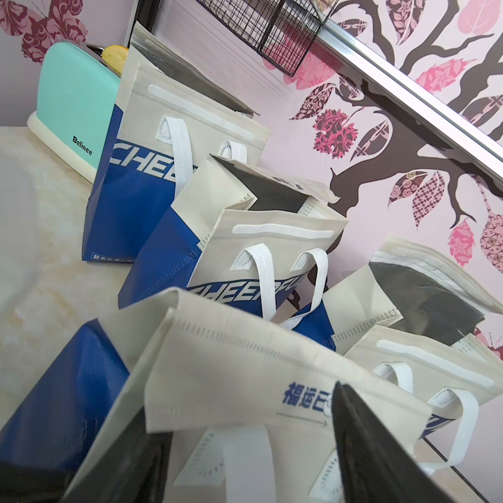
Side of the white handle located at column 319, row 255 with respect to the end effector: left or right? Right.
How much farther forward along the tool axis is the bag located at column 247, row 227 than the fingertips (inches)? 7.0 in.
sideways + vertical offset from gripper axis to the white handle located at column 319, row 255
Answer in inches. Right 2.9 in / down 2.7 in.
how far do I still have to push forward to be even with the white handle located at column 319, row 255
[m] 0.217 m.
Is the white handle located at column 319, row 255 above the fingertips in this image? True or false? True.
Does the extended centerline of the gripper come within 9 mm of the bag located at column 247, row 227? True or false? False.
